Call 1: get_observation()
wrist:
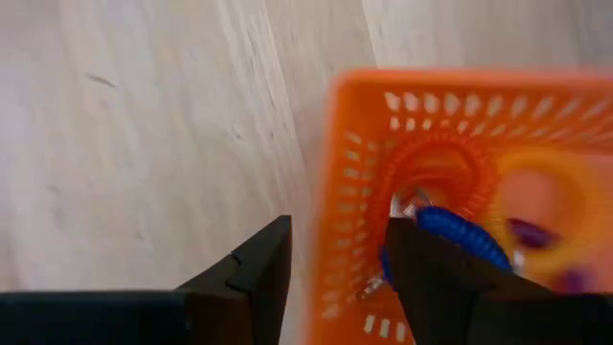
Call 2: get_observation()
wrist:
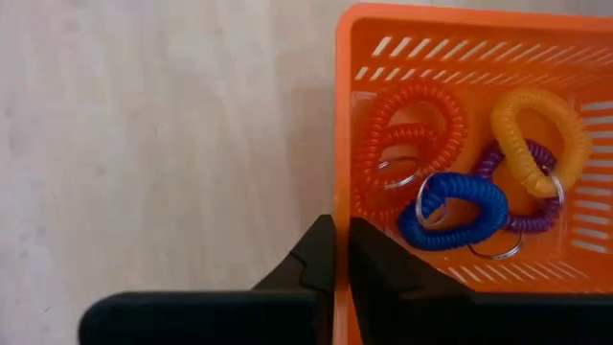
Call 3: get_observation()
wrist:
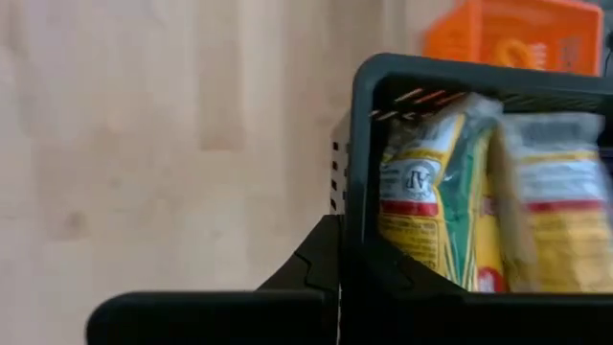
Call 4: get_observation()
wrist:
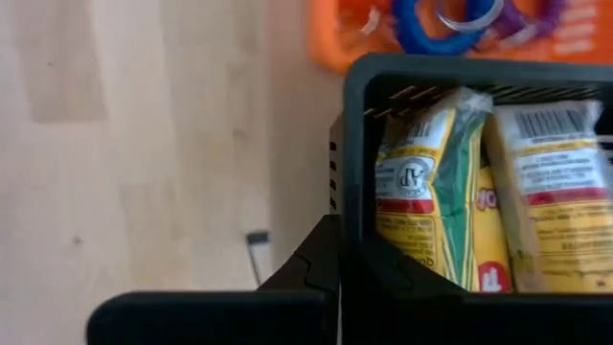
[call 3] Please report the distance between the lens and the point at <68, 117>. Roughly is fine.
Roughly 0.28 m

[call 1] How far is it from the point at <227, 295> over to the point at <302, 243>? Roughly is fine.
Roughly 0.10 m

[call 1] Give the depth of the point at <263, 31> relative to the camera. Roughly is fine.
Roughly 0.15 m

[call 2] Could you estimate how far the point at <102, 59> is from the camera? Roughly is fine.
Roughly 0.14 m

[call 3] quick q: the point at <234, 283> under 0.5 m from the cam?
Yes

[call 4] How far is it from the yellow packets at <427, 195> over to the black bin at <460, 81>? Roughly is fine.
Roughly 0.03 m

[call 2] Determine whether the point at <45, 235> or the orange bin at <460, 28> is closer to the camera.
The orange bin at <460, 28>

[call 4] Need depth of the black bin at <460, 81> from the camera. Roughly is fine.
Roughly 0.09 m

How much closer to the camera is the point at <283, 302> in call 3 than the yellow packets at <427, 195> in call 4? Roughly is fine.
0.06 m

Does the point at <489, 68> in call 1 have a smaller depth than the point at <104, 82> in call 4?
Yes

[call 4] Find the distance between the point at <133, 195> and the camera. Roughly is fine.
Roughly 0.25 m

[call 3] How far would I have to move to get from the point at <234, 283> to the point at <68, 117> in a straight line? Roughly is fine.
Roughly 0.24 m

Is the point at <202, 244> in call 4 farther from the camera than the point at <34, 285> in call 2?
Yes

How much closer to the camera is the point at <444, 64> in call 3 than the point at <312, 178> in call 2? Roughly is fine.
0.07 m

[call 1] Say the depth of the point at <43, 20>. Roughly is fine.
Roughly 0.14 m

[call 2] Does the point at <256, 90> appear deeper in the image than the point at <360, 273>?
Yes

